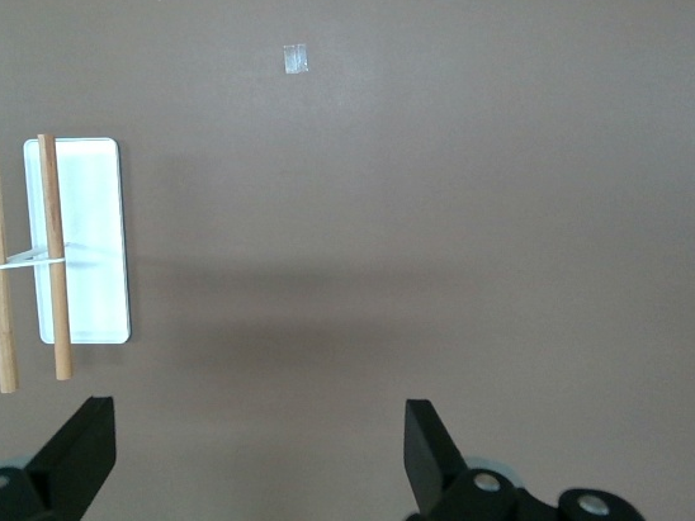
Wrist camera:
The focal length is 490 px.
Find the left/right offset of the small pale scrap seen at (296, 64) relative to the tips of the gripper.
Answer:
0.5 inches right.
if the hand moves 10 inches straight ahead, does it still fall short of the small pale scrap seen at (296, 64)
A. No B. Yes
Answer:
B.
